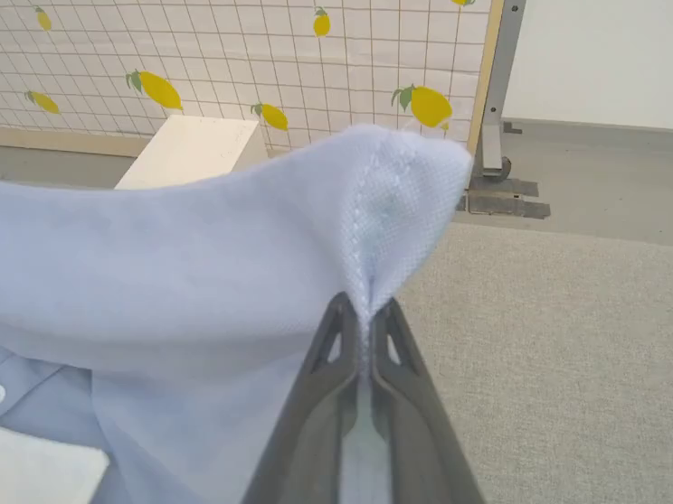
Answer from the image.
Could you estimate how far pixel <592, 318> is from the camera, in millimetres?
375
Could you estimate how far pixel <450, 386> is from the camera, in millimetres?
340
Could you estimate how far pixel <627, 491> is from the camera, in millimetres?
288
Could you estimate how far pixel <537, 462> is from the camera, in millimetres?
303
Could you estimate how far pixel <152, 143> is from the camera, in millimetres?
949
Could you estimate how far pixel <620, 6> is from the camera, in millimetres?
787
